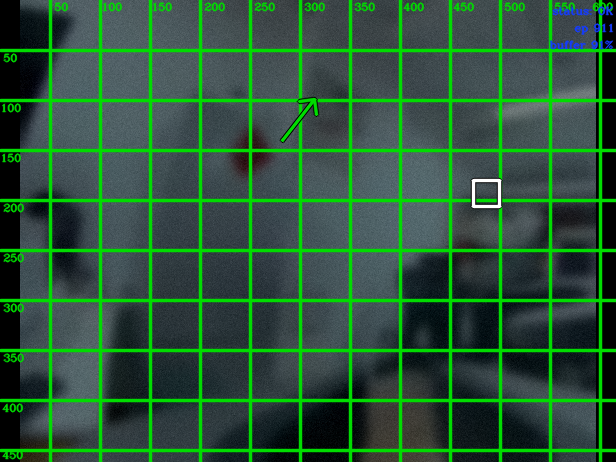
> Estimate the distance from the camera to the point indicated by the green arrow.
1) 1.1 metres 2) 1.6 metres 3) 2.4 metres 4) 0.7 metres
2)
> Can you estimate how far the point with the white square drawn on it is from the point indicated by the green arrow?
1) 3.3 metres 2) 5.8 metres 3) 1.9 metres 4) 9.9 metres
3)
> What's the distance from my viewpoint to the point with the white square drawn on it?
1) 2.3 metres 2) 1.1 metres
1)
